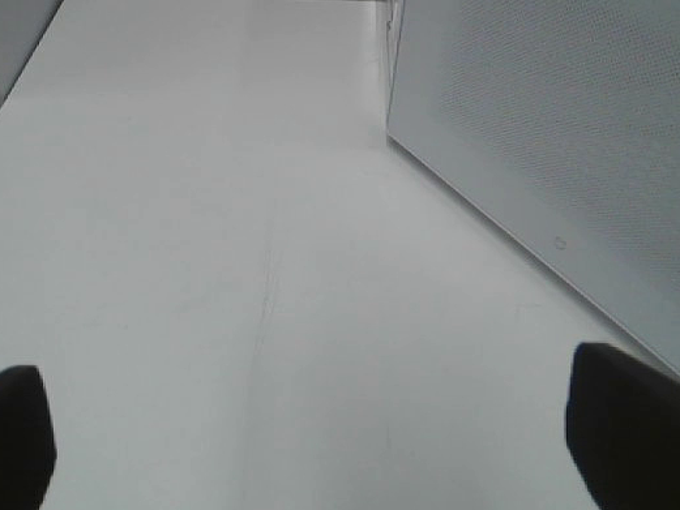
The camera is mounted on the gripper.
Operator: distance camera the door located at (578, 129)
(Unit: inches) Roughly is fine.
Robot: 15 in
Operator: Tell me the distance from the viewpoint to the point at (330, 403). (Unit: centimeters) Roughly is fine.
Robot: 40 cm
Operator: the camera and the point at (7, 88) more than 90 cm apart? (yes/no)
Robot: No
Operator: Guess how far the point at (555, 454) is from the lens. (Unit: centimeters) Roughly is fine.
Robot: 39 cm
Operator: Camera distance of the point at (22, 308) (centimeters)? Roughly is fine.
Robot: 44 cm
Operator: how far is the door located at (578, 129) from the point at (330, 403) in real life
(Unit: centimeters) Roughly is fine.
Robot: 22 cm
